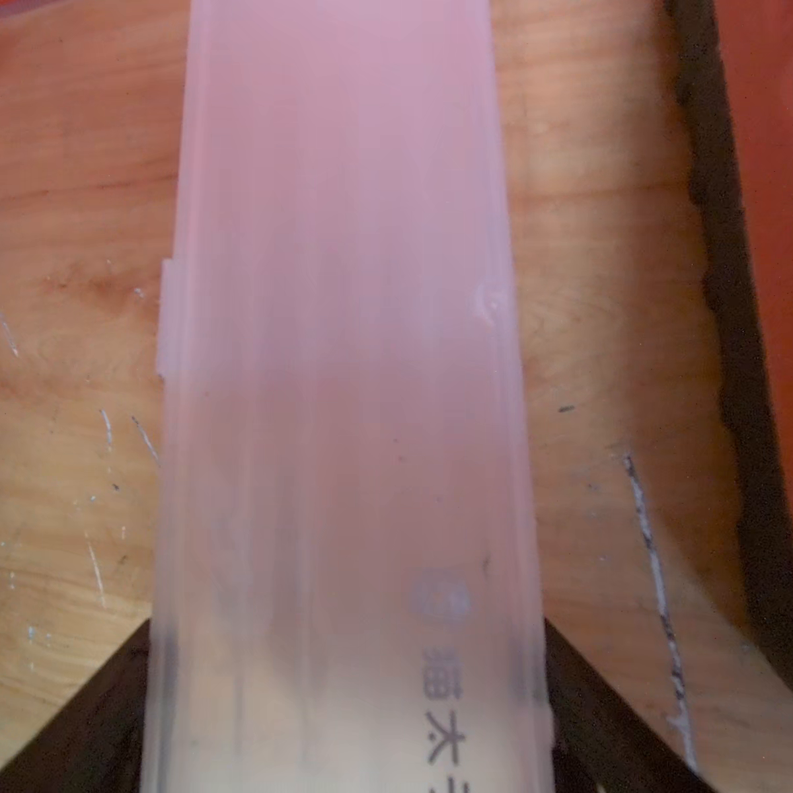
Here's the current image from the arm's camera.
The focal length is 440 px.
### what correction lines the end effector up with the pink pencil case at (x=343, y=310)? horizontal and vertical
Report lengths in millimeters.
2 mm to the left and 57 mm up in the gripper frame.

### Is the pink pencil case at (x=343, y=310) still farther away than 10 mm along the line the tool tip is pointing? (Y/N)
Y.

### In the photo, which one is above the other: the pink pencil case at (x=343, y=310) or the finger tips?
In the photo, the pink pencil case at (x=343, y=310) is above the finger tips.

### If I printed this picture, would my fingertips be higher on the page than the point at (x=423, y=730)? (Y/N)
Y.

